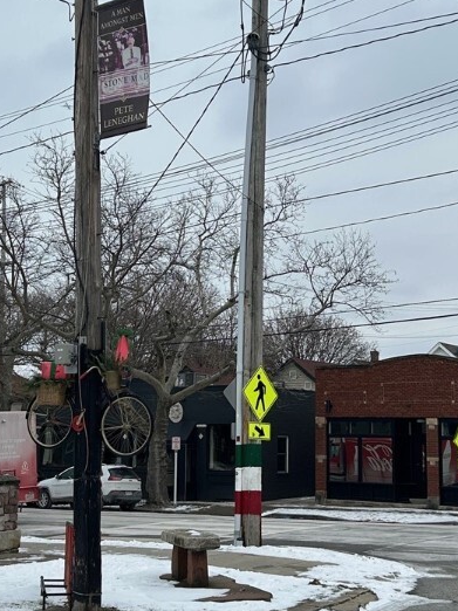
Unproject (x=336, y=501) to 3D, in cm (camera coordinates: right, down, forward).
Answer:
(398, 724, 3639)

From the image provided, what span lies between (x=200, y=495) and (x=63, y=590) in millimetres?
28587

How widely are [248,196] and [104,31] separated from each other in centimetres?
666

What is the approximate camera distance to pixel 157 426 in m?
34.9

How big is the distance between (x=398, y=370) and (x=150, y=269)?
9460 millimetres

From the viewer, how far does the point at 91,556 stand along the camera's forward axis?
9.98 metres

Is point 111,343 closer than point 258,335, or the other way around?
point 111,343

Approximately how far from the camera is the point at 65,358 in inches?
396

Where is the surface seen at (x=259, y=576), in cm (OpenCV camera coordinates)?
(40, 352, 1286)

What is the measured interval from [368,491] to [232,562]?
2210 centimetres

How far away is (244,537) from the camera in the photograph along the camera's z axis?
1677 centimetres

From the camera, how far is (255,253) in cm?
1716

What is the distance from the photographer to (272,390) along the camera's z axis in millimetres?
16574

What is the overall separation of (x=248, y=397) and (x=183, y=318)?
1784 cm

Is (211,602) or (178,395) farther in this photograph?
(178,395)

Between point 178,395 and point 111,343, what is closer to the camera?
point 111,343

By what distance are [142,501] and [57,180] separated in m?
13.2

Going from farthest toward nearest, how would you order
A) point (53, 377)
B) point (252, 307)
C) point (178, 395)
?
point (178, 395) → point (252, 307) → point (53, 377)

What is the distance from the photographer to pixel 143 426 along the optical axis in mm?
14377

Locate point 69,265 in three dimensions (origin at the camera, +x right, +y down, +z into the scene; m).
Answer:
(-5.47, -1.39, 33.82)

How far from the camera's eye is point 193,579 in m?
11.7

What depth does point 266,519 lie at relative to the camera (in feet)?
96.1

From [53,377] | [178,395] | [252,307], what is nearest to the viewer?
[53,377]
